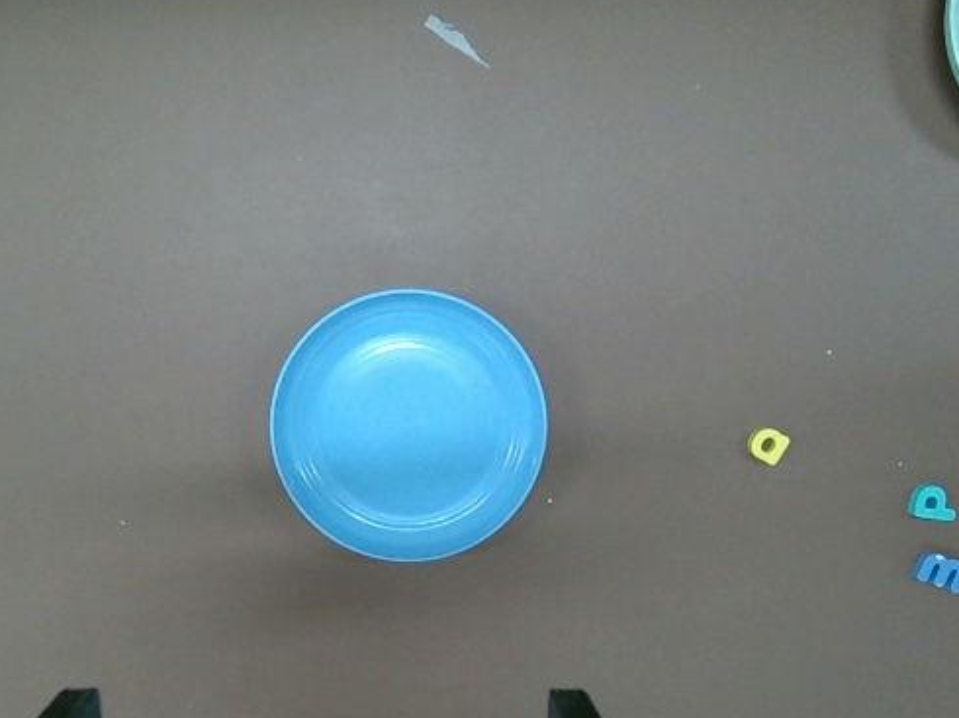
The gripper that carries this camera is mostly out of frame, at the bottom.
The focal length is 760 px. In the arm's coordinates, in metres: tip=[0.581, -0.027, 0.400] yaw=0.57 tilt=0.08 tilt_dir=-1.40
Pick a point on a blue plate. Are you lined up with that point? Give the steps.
Blue plate: at (410, 402)
Where the gripper would land: (377, 414)
Offset right in the picture ≈ 0.023 m
Offset up in the picture ≈ 0.009 m
Picture right, in the arm's axes = (cos(yaw), sin(yaw)) = (cos(0.57), sin(0.57)) = (0.842, 0.540)
Picture up, in the arm's axes = (-sin(yaw), cos(yaw)) = (-0.540, 0.842)
Move = offset right × picture right + offset up × picture up = 0.023 × (0.842, 0.540) + 0.009 × (-0.540, 0.842) = (0.015, 0.020) m
New position = tip + move = (0.581, -0.027) + (0.015, 0.020) = (0.596, -0.007) m
Length of the move = √(0.015² + 0.020²) = 0.025 m
Lined up (within 0.02 m)? 0.025 ≥ 0.02, so no
